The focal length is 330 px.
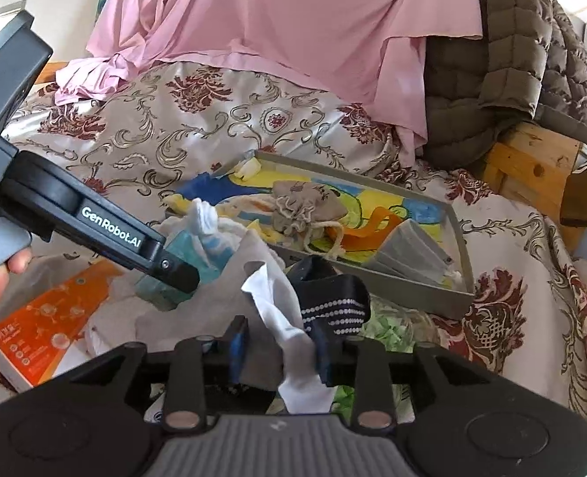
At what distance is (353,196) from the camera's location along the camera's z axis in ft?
1.70

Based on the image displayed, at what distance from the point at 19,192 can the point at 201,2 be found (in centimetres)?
106.5

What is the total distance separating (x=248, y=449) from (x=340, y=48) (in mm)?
1078

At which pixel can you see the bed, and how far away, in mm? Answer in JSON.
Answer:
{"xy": [187, 125], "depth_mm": 570}

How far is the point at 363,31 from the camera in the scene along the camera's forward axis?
881mm

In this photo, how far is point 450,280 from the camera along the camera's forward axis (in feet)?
1.07

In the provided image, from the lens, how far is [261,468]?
43 millimetres

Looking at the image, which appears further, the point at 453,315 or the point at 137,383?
the point at 453,315

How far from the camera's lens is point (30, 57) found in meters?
0.10

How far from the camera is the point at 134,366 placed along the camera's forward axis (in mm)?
71

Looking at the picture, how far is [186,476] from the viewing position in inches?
1.54

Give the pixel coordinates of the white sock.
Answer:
(289, 328)

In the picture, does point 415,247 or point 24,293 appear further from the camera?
point 415,247

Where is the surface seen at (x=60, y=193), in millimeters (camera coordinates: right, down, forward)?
(-97, -19, 110)

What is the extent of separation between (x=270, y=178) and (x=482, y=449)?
52.2 cm

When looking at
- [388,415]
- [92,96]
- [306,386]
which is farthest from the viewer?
[92,96]

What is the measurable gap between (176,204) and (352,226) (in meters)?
0.23

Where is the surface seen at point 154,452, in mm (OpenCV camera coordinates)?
(-24, 37, 44)

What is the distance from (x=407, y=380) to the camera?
83 mm
